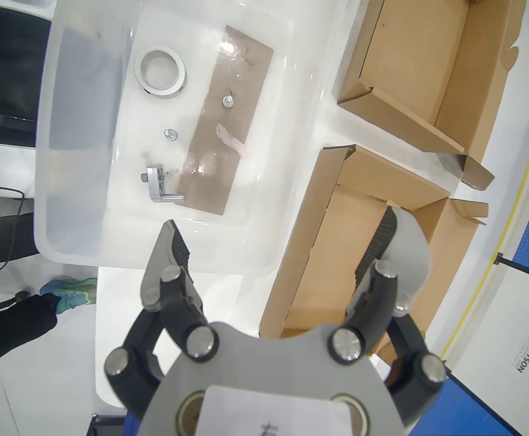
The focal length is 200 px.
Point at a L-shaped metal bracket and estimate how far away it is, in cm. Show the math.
Pixel: (158, 190)
Edges: (146, 168), (170, 202)
Size in pixels = √((170 - 146)² + (202 - 168)²) = 42 px
True size ≈ 4.4 cm
Distance = focal length × true size / size in pixels = 200 × 4.4 / 42 = 21.0 cm
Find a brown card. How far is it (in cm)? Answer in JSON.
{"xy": [243, 66], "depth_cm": 22.7}
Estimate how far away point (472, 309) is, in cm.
216.1
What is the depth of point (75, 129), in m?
0.143
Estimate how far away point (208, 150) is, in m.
0.240
